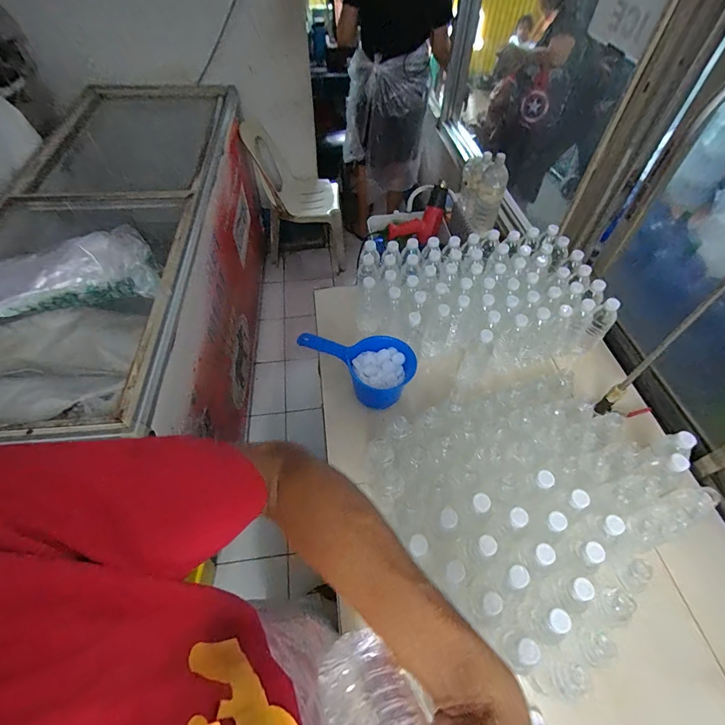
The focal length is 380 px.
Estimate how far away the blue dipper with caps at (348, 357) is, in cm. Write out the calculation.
Endpoints: (303, 333), (385, 409)
True size: about 25.6 cm
Size in pixels = sqrt((385 - 303)^2 + (409 - 333)^2) = 112 px
Depth = focal length * true size / size in pixels = 380 * 25.6 / 112 = 86.9 cm
